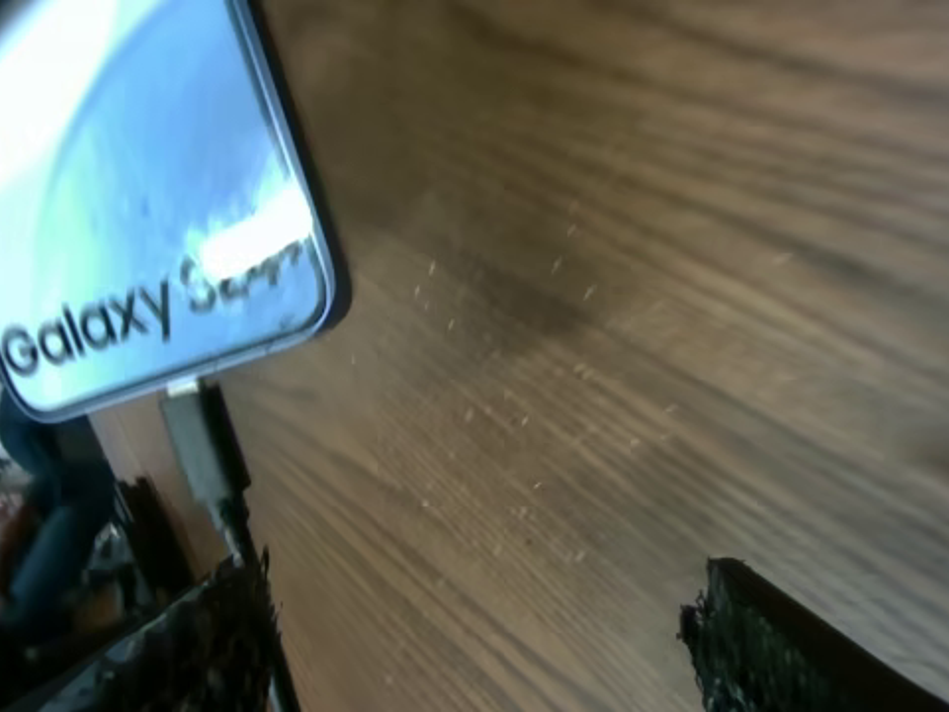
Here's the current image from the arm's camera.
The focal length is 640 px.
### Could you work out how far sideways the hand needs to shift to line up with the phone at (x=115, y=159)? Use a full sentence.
In the left-right direction, the phone is displaced from the claw by 2.3 inches left.

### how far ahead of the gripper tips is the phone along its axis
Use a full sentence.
Measured along the approach axis, the fingertips are short of the phone by 1.1 inches.

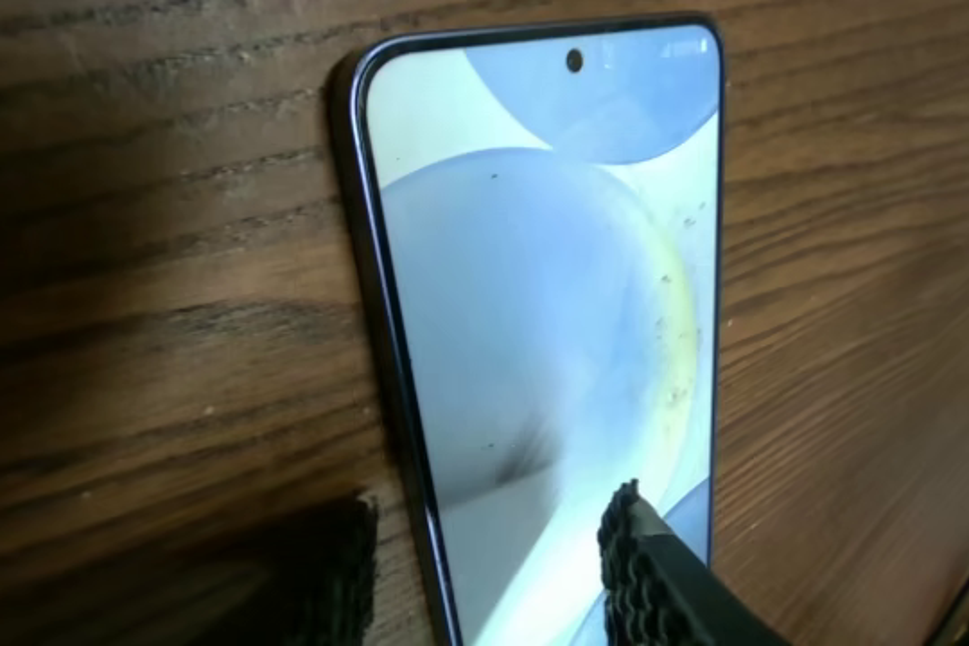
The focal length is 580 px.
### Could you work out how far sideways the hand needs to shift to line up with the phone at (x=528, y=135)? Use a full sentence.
In the left-right direction, the phone is displaced from the claw by 0.4 inches right.

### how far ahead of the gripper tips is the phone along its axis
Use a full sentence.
Measured along the approach axis, the fingertips are short of the phone by 0.8 inches.

